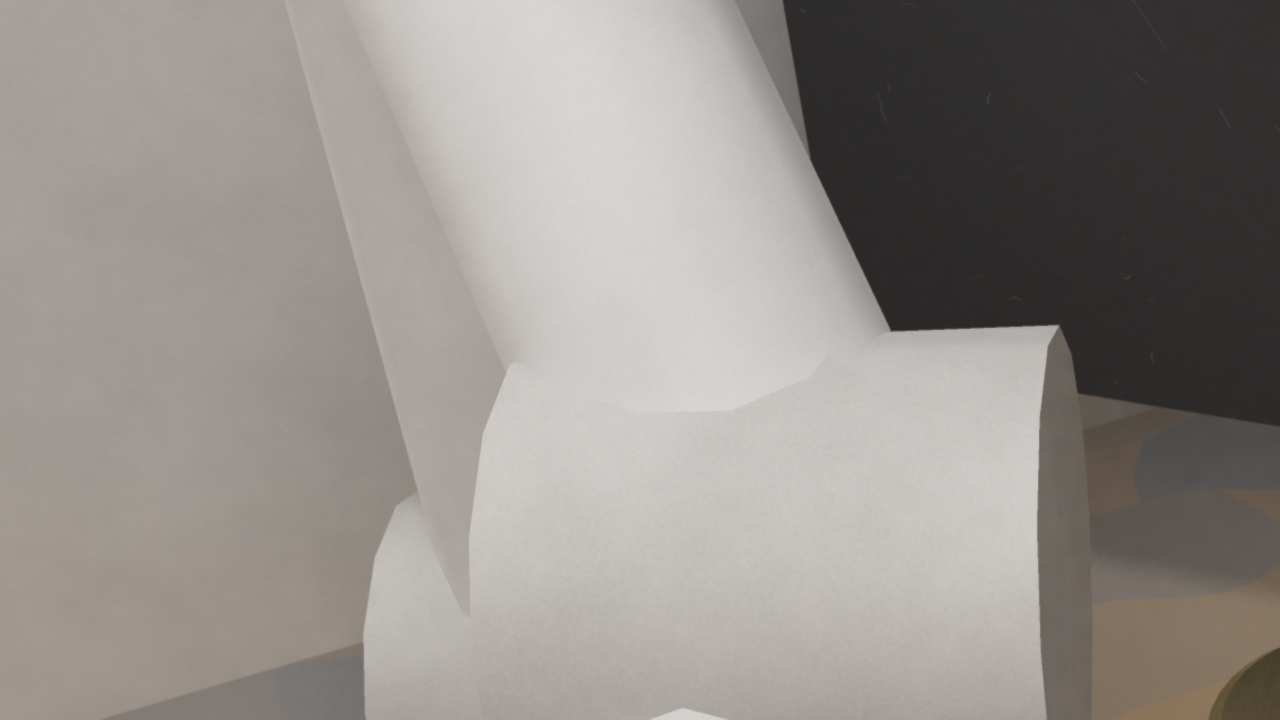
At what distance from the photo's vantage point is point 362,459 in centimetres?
86.9

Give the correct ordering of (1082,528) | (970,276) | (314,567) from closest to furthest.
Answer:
(1082,528)
(970,276)
(314,567)

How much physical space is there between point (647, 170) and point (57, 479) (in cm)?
39.6

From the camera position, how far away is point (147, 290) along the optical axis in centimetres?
81.6

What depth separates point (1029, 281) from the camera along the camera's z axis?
78.2 cm

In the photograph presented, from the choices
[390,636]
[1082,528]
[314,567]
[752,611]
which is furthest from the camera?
[314,567]

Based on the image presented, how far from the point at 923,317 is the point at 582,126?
318mm

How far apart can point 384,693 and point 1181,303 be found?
10.19 inches

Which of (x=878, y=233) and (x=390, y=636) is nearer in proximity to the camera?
(x=390, y=636)

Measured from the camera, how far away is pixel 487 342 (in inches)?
25.19

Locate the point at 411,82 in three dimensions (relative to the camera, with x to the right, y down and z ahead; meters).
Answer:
(-0.047, -0.057, 0.533)

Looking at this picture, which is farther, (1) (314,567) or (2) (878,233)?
(1) (314,567)

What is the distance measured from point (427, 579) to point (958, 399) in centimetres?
26.0

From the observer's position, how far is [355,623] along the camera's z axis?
0.906 m

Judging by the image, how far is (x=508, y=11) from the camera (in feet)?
1.702

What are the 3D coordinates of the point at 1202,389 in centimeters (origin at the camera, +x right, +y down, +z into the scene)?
(16.9, 0.9, 77.5)

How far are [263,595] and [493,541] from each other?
411 mm

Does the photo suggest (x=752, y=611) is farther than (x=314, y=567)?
No

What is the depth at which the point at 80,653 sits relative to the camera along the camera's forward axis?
0.887m

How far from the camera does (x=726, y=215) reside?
0.509m

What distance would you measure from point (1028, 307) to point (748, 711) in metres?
0.329

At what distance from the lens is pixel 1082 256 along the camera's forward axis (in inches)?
30.18

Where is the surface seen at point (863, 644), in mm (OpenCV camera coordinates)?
(41, 52, 475)
